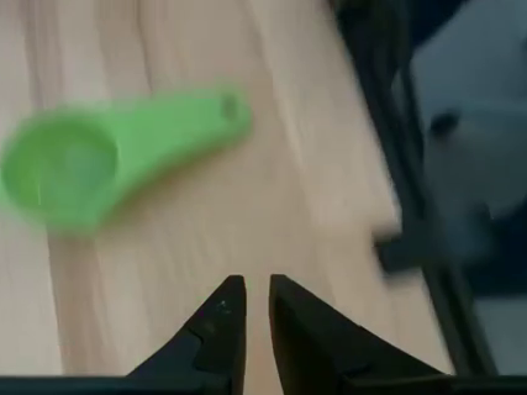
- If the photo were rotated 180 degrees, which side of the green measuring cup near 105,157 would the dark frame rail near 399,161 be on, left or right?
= left
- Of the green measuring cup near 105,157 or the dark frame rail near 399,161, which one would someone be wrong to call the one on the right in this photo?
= the green measuring cup
